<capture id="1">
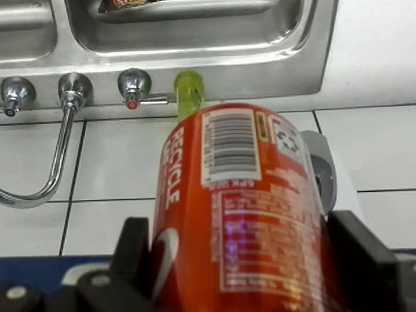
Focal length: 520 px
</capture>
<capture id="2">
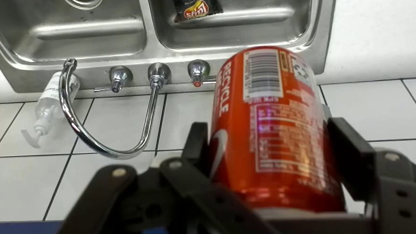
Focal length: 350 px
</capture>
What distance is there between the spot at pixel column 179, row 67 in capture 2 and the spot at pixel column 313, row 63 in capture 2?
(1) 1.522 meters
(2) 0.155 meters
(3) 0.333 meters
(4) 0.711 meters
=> (3) 0.333 meters
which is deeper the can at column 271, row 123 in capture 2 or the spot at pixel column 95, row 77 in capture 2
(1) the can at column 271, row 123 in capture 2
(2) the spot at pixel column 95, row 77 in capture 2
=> (2) the spot at pixel column 95, row 77 in capture 2
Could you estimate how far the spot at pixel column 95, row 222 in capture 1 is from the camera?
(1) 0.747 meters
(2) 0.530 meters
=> (1) 0.747 meters
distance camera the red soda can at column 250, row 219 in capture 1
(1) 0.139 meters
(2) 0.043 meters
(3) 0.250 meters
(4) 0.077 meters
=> (1) 0.139 meters
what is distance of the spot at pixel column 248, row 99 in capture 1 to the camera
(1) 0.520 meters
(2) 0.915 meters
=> (2) 0.915 meters
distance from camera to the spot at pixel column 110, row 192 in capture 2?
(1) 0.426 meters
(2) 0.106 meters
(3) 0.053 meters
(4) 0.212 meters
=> (2) 0.106 meters
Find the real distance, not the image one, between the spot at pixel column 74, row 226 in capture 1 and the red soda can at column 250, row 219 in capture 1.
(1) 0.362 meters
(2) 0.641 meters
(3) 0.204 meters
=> (2) 0.641 meters
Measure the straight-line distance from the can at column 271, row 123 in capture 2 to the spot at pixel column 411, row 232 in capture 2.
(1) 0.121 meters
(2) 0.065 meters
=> (2) 0.065 meters
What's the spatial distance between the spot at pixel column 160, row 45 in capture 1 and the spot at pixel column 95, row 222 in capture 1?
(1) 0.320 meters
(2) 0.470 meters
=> (1) 0.320 meters
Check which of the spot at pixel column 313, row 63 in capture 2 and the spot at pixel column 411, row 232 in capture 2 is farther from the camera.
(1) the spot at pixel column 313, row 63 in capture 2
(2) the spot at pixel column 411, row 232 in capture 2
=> (1) the spot at pixel column 313, row 63 in capture 2
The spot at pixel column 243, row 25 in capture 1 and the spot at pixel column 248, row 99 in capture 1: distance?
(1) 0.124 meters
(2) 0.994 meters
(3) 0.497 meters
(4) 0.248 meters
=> (1) 0.124 meters
